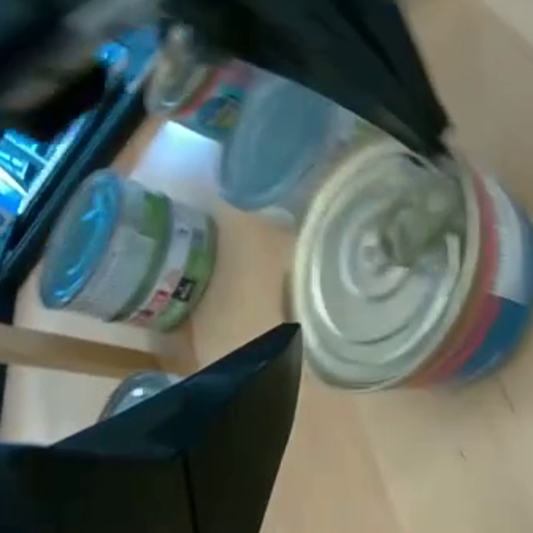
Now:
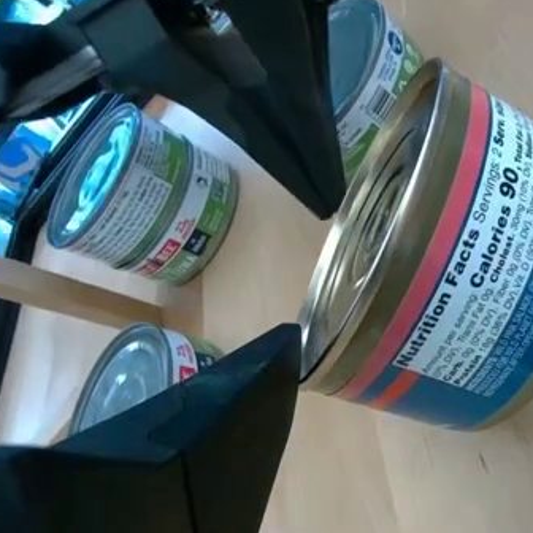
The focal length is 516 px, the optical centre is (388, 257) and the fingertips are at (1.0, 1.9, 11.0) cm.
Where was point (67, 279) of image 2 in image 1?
[59, 337]
